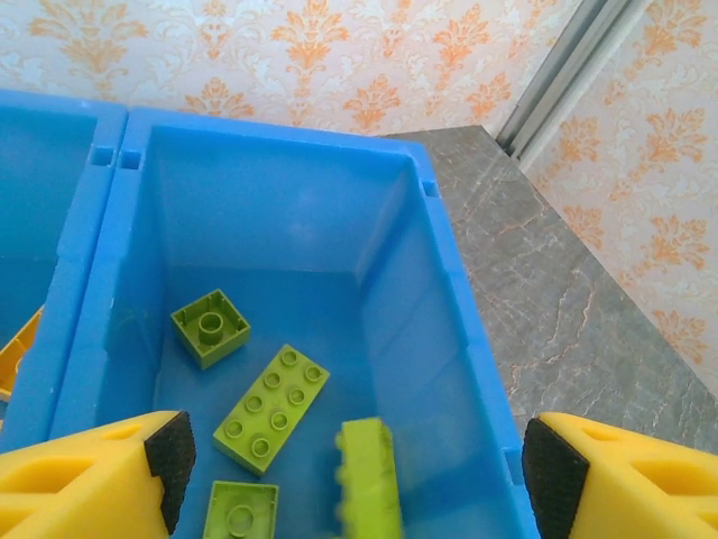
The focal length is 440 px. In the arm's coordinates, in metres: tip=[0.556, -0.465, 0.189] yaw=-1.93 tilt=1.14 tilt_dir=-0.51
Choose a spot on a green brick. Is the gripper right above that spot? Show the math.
Green brick: pixel (242, 508)
Going straight down, the gripper lands at: (268, 531)
Error right in the picture ≈ -0.013 m
Error up in the picture ≈ 0.009 m
Picture right, in the arm's axes = (cos(yaw), sin(yaw)) = (cos(-1.93), sin(-1.93)) = (-0.352, -0.936)
Picture up, in the arm's axes = (-sin(yaw), cos(yaw)) = (0.936, -0.352)
Move = error right × picture right + error up × picture up = -0.013 × (-0.352, -0.936) + 0.009 × (0.936, -0.352) = (0.013, 0.009) m
New position = tip + move = (0.556, -0.465) + (0.013, 0.009) = (0.569, -0.456) m
Length of the move = √(0.013² + 0.009²) = 0.016 m
Lined up (within 0.02 m)? 0.016 < 0.02, so yes
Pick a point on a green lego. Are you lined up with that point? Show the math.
Green lego: pixel (263, 420)
Going straight down, the gripper lands at: (268, 531)
Error right in the picture ≈ -0.010 m
Error up in the picture ≈ 0.049 m
Picture right, in the arm's axes = (cos(yaw), sin(yaw)) = (cos(-1.93), sin(-1.93)) = (-0.352, -0.936)
Picture up, in the arm's axes = (-sin(yaw), cos(yaw)) = (0.936, -0.352)
Move = error right × picture right + error up × picture up = -0.010 × (-0.352, -0.936) + 0.049 × (0.936, -0.352) = (0.049, -0.008) m
New position = tip + move = (0.556, -0.465) + (0.049, -0.008) = (0.605, -0.473) m
Length of the move = √(0.049² + (-0.008)²) = 0.050 m
Lined up (within 0.02 m)? 0.050 ≥ 0.02, so no
